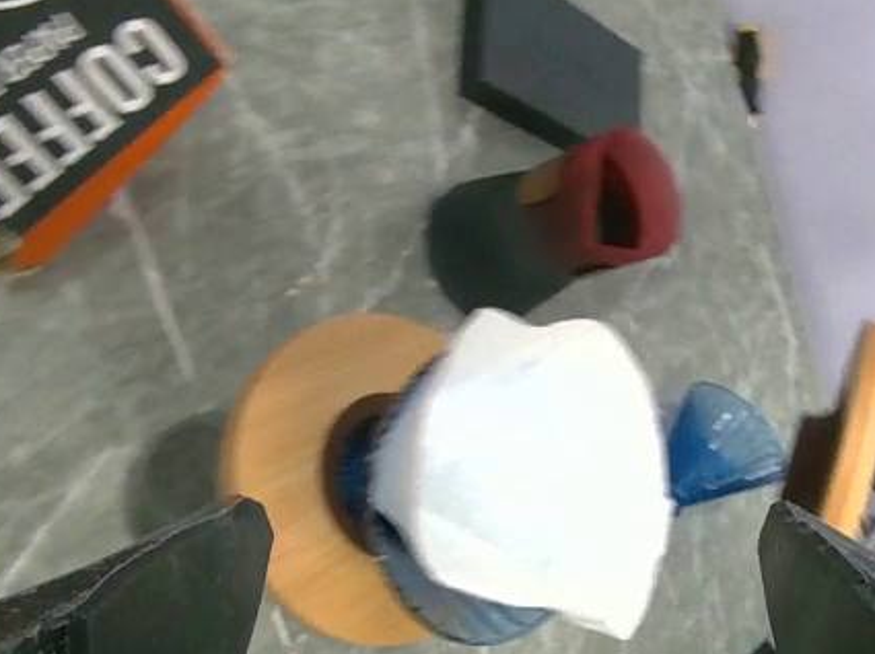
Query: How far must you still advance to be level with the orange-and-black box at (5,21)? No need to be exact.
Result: The along-axis distance from the fingertips to the orange-and-black box works out to 9 in.
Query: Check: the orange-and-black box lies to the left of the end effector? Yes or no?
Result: yes
